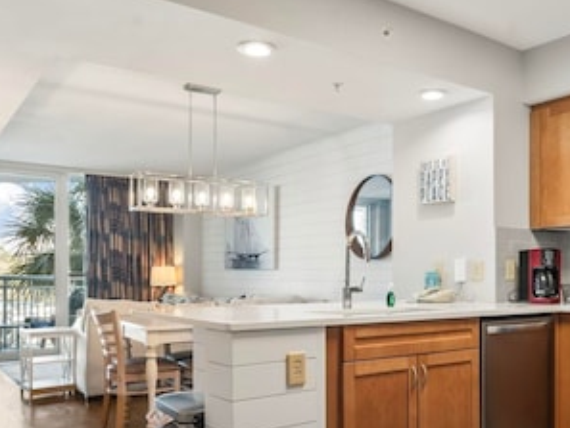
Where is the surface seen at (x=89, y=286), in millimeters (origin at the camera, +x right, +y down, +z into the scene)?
(-2555, 1001, 8445)

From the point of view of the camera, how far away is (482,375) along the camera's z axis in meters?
2.91

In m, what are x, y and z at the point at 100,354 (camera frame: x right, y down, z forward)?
(-1.55, 1.22, 5.37)

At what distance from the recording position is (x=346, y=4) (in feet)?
10.3

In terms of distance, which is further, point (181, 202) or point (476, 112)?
point (181, 202)

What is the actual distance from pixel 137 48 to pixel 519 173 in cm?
233

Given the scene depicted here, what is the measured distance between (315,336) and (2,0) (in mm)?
1887

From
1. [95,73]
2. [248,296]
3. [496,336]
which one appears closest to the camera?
[496,336]

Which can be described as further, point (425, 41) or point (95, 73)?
point (95, 73)

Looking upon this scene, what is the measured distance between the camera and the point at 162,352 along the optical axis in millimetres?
4646

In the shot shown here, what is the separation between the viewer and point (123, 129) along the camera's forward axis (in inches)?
240

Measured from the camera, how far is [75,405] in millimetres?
5212

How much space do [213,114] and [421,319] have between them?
11.0ft

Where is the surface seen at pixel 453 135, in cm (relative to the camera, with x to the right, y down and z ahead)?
(112, -51, 398)

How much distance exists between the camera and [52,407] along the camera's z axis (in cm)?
515

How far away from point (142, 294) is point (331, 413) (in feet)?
22.0

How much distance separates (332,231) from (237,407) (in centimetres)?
399

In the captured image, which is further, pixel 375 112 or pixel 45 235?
pixel 45 235

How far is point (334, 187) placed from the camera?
20.0 feet

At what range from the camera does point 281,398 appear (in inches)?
89.5

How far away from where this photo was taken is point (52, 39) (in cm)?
316

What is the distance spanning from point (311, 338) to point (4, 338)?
21.6 feet

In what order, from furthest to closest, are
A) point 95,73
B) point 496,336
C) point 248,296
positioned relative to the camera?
point 248,296, point 95,73, point 496,336
